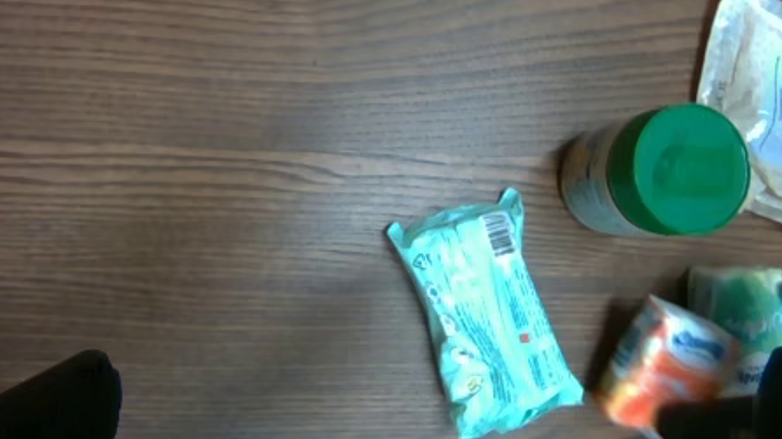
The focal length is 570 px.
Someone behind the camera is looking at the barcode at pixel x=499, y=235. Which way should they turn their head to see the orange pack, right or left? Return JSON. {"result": "right"}
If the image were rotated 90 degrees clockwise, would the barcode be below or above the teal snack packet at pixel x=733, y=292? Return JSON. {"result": "above"}
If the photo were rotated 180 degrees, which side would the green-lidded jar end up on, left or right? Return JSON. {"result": "left"}
